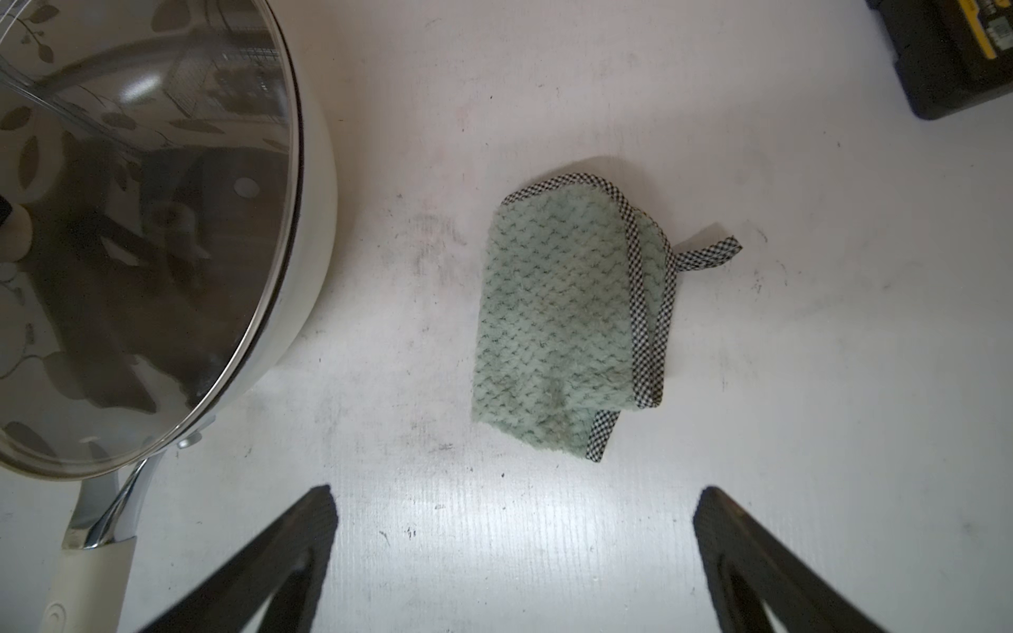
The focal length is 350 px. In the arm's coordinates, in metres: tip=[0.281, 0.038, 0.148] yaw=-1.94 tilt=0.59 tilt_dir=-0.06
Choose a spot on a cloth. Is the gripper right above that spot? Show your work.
Cloth: pixel (553, 313)
Spot straight below the gripper: (553, 423)
Offset right in the picture ~ 0.000 m
Offset up in the picture ~ 0.060 m
Picture right, in the arm's axes = (cos(yaw), sin(yaw)) = (cos(-1.94), sin(-1.94)) = (-0.361, -0.933)
Picture up, in the arm's axes = (-sin(yaw), cos(yaw)) = (0.933, -0.361)
Move = offset right * picture right + offset up * picture up = 0.000 * (-0.361, -0.933) + 0.060 * (0.933, -0.361) = (0.056, -0.022) m
New position = tip + move = (0.281, 0.038) + (0.056, -0.022) = (0.337, 0.016) m
Distance to move = sqrt(0.056**2 + (-0.022)**2) = 0.060 m
Lined up (within 0.02 m)? 0.060 >= 0.02, so no
